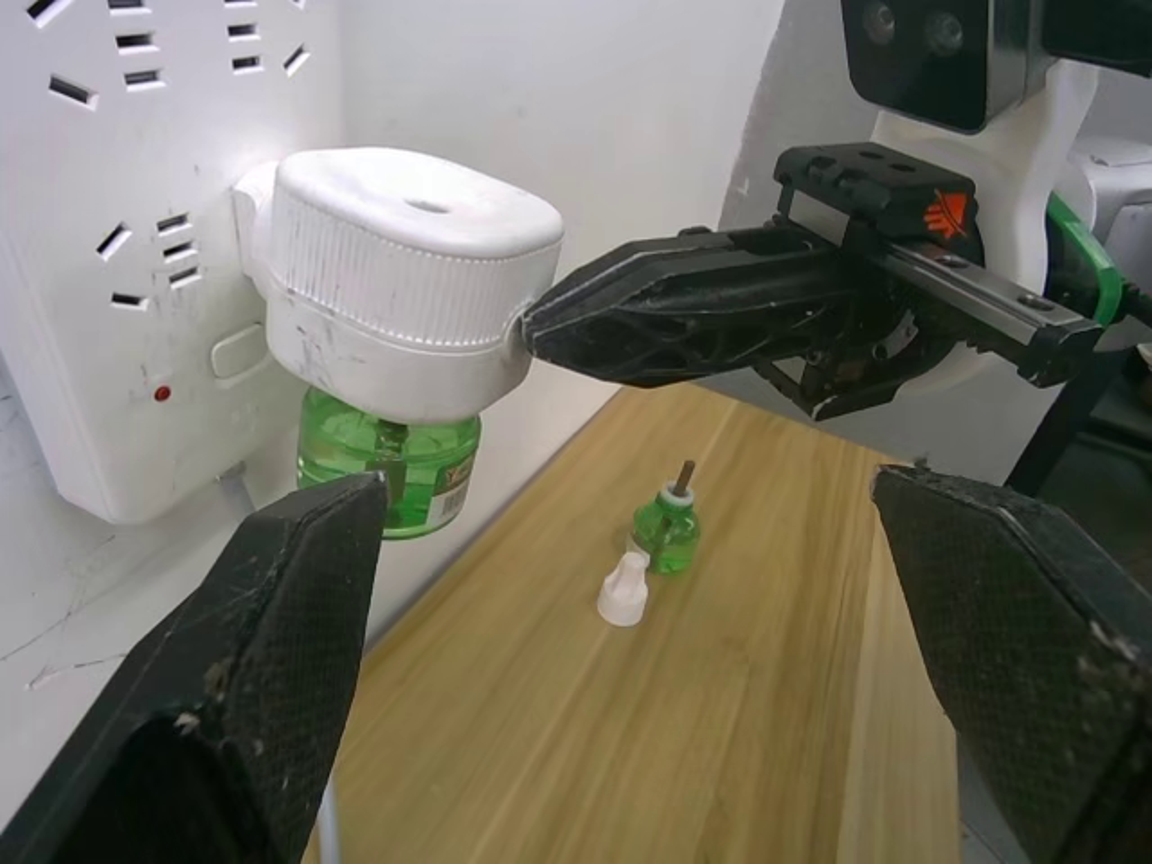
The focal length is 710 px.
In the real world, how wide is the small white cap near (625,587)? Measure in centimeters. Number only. 2.5
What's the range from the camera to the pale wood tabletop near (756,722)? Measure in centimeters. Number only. 35.9
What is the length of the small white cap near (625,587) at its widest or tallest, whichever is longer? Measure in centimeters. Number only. 4.0
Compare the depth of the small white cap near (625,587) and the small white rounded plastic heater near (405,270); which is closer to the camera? small white rounded plastic heater
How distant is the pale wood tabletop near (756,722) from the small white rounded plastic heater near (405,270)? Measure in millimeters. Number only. 321
